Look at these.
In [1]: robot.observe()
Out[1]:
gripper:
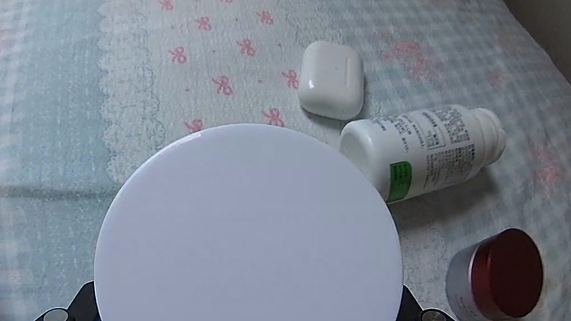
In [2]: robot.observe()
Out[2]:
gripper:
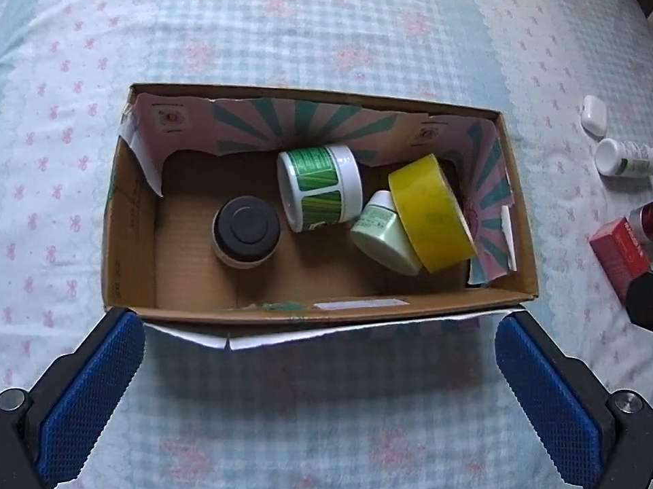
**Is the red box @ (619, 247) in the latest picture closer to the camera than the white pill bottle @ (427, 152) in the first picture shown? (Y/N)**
N.

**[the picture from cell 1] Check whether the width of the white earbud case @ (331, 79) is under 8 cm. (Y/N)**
Y.

